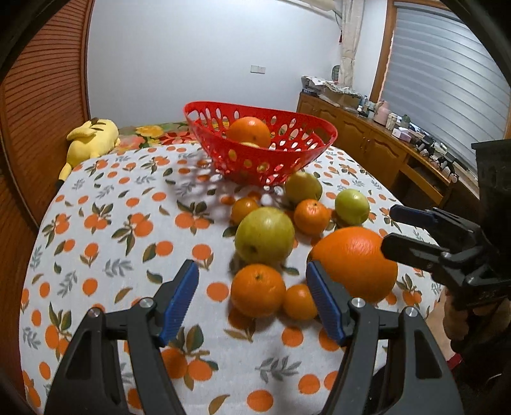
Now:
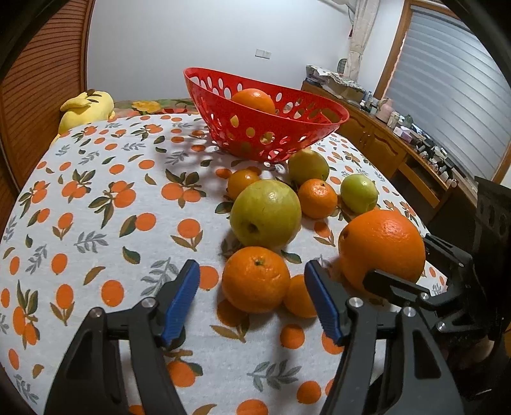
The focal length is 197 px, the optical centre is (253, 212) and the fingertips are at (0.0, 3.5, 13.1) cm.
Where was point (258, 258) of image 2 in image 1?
[257, 273]
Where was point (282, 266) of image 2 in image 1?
[278, 279]
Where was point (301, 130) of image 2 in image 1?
[293, 157]
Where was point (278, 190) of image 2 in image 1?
[271, 218]
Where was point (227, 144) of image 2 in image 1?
[229, 172]
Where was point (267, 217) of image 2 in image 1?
[263, 241]
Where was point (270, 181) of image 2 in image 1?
[266, 209]
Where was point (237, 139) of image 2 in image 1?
[237, 170]
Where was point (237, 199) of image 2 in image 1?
[239, 226]
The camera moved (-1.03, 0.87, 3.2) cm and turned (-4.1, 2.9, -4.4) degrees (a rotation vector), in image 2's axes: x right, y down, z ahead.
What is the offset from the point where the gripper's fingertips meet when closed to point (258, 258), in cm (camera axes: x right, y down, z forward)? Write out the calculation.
Match in image 1: (257, 273)
Lens distortion: small
Without the rotation = (257, 273) rotated by (4.1, -2.9, 4.4) degrees = (243, 258)
Parallax in x = 243 - 258 = -15 px
Pixels from centre = 243 - 253 = -10 px
Depth = (focal length × move right - pixels from centre × move ahead) / parallax = (197 × (-1.03) - (-10) × 3.2) / (-15) = (-202.91 - (-32)) / (-15) = -170.91 / (-15) = 11.4 cm
Right of the camera = (x - centre x) × depth / focal length = (258 - 253) × 11.4 / 197 = 0.3 cm
Down from the camera = (y - centre y) × depth / focal length = (258 - 212) × 11.4 / 197 = 2.7 cm
From the fingertips = (right, down, depth) - fingertips = (0.3, 2.7, 11.4) - (0.0, 3.5, 13.1) = (0.3, -0.8, -1.7) cm
Between the fingers? maybe
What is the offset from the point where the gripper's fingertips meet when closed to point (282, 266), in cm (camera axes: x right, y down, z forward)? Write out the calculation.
Match in image 1: (278, 279)
Lens distortion: small
Without the rotation = (278, 279) rotated by (4.1, -2.9, 4.4) degrees = (263, 265)
Parallax in x = 263 - 282 = -19 px
Pixels from centre = 263 - 253 = 10 px
Depth = (focal length × move right - pixels from centre × move ahead) / parallax = (197 × (-1.03) - 10 × 3.2) / (-19) = (-202.91 - 32) / (-19) = -234.91 / (-19) = 12.4 cm
Right of the camera ≈ 1.9 cm
Down from the camera ≈ 3.6 cm
From the fingertips = (right, down, depth) - fingertips = (1.9, 3.6, 12.4) - (0.0, 3.5, 13.1) = (1.9, 0.1, -0.7) cm
Between the fingers? yes
